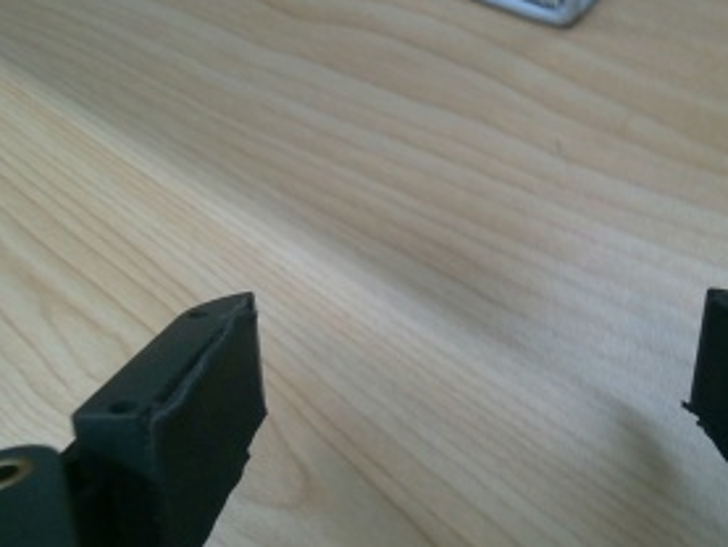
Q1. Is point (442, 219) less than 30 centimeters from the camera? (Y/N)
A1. Y

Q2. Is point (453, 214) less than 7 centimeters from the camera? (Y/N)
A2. N

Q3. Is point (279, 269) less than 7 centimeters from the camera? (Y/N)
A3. N

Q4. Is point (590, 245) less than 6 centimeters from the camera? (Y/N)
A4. N

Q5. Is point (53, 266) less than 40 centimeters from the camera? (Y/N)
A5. Y

